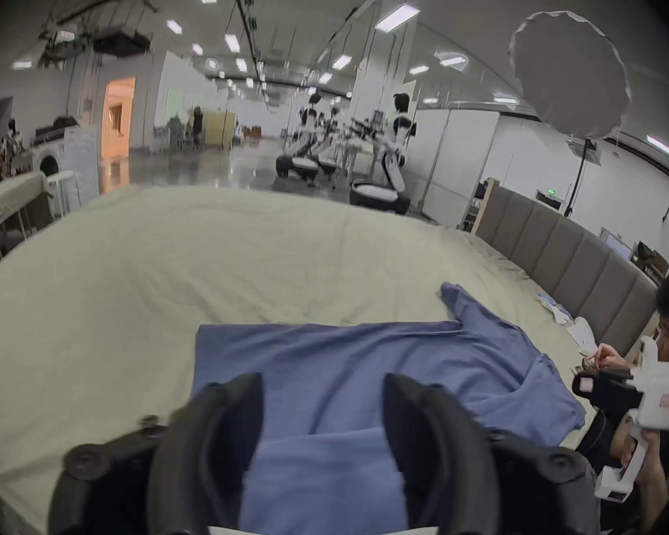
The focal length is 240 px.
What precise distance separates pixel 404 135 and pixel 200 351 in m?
2.73

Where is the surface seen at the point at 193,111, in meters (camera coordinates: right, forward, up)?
(-4.357, 5.463, 4.977)

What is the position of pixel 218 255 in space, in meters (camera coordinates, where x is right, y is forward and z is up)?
(-0.238, 0.449, 0.027)

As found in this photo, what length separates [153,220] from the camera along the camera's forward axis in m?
0.52

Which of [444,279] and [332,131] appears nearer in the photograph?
[444,279]

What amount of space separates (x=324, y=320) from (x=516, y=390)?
359 millimetres

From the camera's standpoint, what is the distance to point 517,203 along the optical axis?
1.00 meters

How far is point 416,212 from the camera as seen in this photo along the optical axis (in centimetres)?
361.3

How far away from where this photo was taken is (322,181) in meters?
4.11

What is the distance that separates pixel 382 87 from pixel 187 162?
513.5 cm

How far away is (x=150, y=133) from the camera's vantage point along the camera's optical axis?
4458mm

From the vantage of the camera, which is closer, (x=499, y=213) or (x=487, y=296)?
(x=487, y=296)

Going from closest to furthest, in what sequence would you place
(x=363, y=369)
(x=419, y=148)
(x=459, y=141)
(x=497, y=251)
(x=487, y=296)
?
1. (x=363, y=369)
2. (x=487, y=296)
3. (x=497, y=251)
4. (x=459, y=141)
5. (x=419, y=148)

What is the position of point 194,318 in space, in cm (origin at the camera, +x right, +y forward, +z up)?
(-19.7, 28.9, -7.2)

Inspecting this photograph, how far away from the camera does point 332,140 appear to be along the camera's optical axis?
461.7cm

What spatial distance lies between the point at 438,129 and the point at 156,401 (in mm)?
4227

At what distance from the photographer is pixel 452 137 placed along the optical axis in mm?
2862

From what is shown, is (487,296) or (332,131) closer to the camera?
(487,296)

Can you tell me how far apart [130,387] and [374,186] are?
283.3cm

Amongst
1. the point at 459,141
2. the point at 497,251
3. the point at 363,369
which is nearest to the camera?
the point at 363,369

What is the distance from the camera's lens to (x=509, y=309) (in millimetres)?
550

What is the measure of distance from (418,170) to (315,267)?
3896 mm

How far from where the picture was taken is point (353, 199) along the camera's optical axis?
2.78 m
